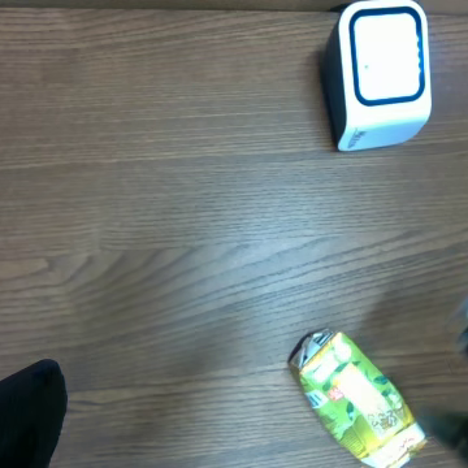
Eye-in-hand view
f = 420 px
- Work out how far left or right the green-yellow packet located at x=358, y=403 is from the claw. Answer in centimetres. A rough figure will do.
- right by 7 centimetres
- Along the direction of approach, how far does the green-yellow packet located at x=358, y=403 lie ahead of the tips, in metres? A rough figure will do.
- 0.19 metres
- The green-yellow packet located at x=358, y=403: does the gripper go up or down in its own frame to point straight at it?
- down
